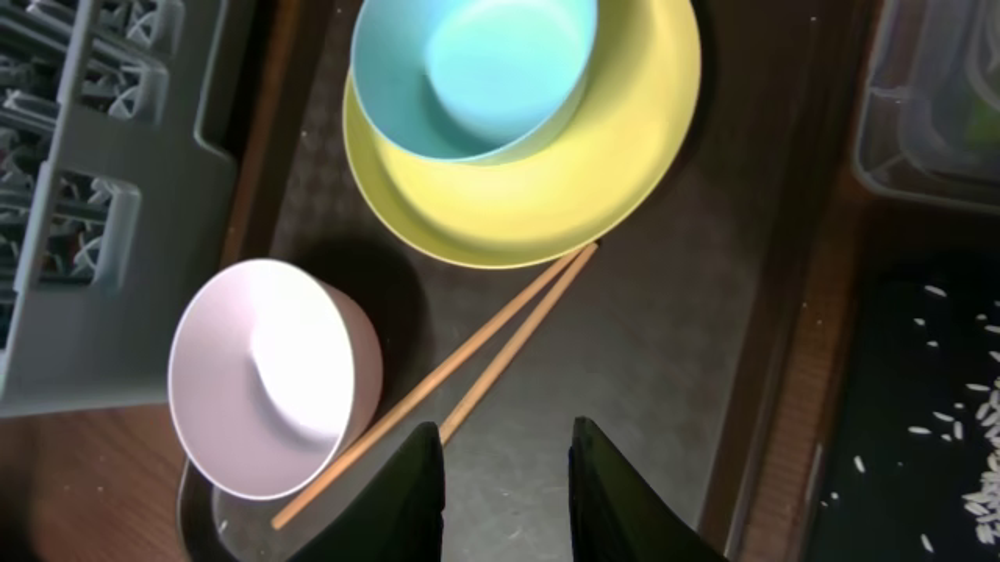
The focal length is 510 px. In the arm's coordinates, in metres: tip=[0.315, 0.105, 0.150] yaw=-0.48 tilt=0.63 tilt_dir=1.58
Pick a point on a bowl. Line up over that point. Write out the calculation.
Bowl: pixel (471, 64)
Going straight down, the gripper lands at: (603, 390)
Error right in the picture ~ -0.067 m
Error up in the picture ~ 0.172 m
Picture right, in the arm's axes = (cos(yaw), sin(yaw)) = (cos(-0.48), sin(-0.48)) = (0.887, -0.462)
Picture up, in the arm's axes = (-sin(yaw), cos(yaw)) = (0.462, 0.887)
Move = error right * picture right + error up * picture up = -0.067 * (0.887, -0.462) + 0.172 * (0.462, 0.887) = (0.020, 0.184) m
Goal = tip + move = (0.315, 0.105) + (0.020, 0.184) = (0.335, 0.289) m
Distance to move = sqrt(0.020**2 + 0.184**2) = 0.185 m
Lined up to begin with (within 0.02 m)? 0.185 >= 0.02, so no
